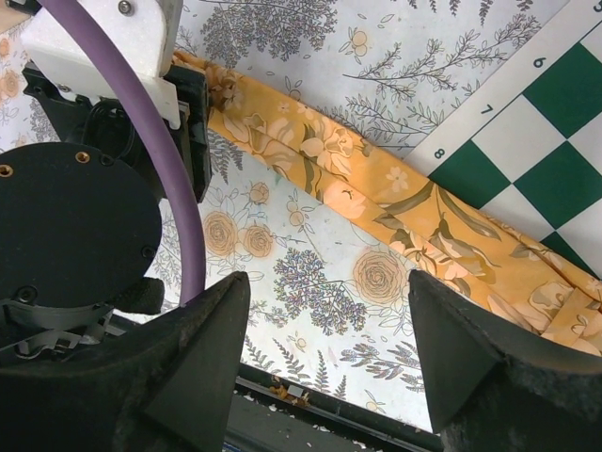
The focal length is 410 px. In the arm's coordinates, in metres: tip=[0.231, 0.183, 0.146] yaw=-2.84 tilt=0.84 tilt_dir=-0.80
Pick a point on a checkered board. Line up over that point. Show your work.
Checkered board: pixel (577, 150)
Where the gripper would land: (420, 231)
Gap right in the image ~ 0.086 m
Gap up in the image ~ 0.051 m
Image right, in the arm's axes = (cos(yaw), sin(yaw)) = (cos(-2.84), sin(-2.84)) = (-0.955, -0.297)
Image up, in the arm's axes = (-sin(yaw), cos(yaw)) = (0.297, -0.955)
Move = gap right * image right + gap up * image up = 0.086 * (-0.955, -0.297) + 0.051 * (0.297, -0.955) = (-0.067, -0.074) m
Target = tip + move = (0.231, 0.183) + (-0.067, -0.074) = (0.164, 0.109) m
Distance to move = sqrt((-0.067)**2 + (-0.074)**2) = 0.100 m
Lined up already (within 0.02 m)? 0.100 >= 0.02, so no
